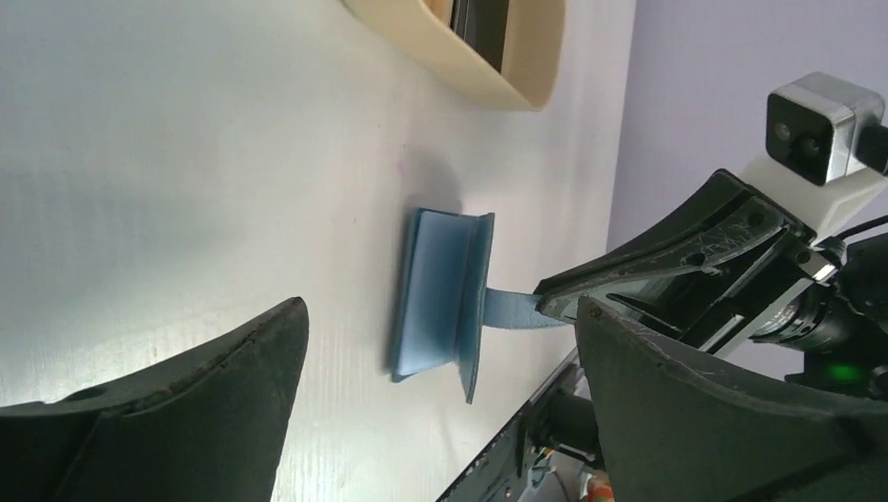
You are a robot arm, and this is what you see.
What's the fingertip-to-target distance if the target is the beige tray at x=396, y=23?
My estimate: 12.6 centimeters.
